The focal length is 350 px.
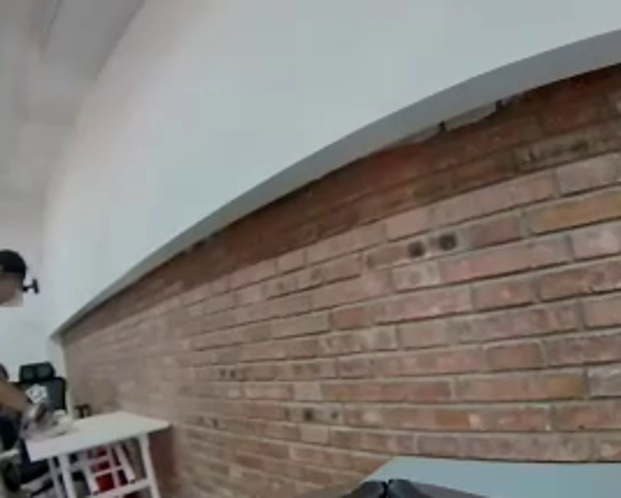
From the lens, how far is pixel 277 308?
38.23 inches

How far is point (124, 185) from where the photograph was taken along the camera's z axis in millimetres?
1600

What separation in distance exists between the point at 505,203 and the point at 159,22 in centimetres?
180.1

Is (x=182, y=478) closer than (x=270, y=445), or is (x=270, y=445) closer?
(x=270, y=445)

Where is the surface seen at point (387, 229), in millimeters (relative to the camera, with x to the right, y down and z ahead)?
(162, -45, 744)

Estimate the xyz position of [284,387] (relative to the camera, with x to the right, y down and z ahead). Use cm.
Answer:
(-8.0, 37.8, 93.1)

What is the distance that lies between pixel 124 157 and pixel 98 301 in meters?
0.942

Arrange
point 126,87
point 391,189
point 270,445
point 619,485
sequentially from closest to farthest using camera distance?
point 619,485 < point 391,189 < point 270,445 < point 126,87

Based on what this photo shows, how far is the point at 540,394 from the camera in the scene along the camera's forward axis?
481 millimetres

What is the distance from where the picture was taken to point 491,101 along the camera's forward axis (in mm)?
560

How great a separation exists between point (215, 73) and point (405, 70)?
70.6cm

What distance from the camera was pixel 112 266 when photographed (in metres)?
1.659

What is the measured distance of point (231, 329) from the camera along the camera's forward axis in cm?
112.9

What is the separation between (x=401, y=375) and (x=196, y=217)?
73.6 cm

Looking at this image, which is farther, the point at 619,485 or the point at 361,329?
the point at 361,329

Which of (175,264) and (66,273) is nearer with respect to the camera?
(175,264)

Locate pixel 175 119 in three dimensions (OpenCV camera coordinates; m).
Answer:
(-0.481, -0.460, 1.250)

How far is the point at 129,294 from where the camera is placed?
6.071 ft

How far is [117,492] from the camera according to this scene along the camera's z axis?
1248mm

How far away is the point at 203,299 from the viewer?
1.266m

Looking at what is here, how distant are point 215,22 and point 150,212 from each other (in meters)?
0.702

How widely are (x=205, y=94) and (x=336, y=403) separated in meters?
0.988

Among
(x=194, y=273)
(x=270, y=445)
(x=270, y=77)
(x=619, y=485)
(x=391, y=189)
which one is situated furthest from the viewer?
(x=194, y=273)
